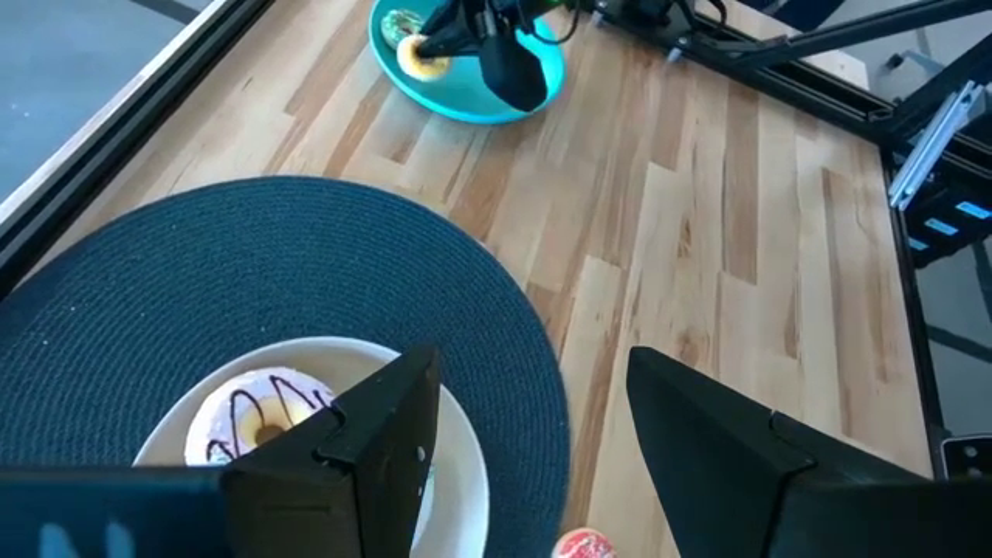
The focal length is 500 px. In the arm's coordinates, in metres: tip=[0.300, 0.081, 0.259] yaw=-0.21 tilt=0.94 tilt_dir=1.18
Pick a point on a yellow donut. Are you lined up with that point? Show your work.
Yellow donut: at (425, 70)
Spot straight below the gripper: (421, 523)
Gap right in the picture ≈ -0.035 m
Gap up in the picture ≈ 0.389 m
Picture right, in the arm's axes = (cos(yaw), sin(yaw)) = (cos(-0.21), sin(-0.21)) = (0.978, -0.208)
Picture up, in the arm's axes = (-sin(yaw), cos(yaw)) = (0.208, 0.978)
Move = gap right × picture right + gap up × picture up = -0.035 × (0.978, -0.208) + 0.389 × (0.208, 0.978) = (0.047, 0.388) m
Goal = tip + move = (0.300, 0.081) + (0.047, 0.388) = (0.347, 0.469) m
Length of the move = √(0.047² + 0.388²) = 0.391 m
Lined up (within 0.02 m)? 0.391 ≥ 0.02, so no
